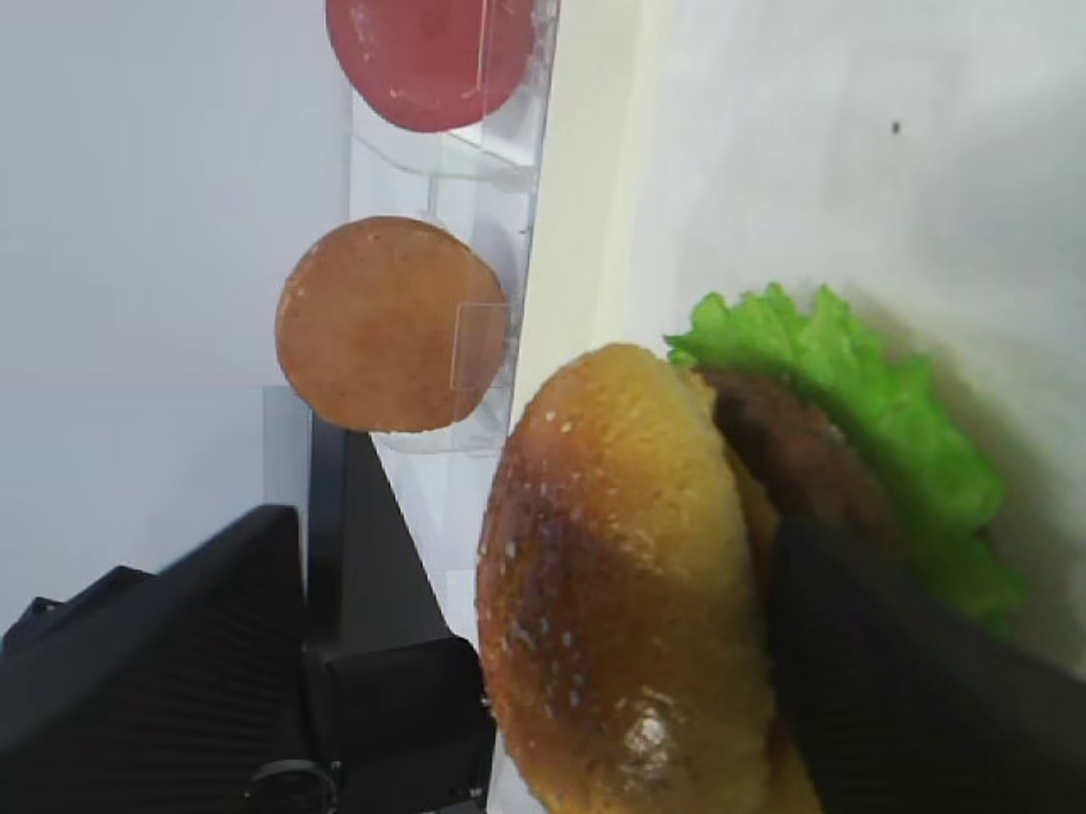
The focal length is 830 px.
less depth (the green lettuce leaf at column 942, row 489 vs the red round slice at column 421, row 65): the green lettuce leaf
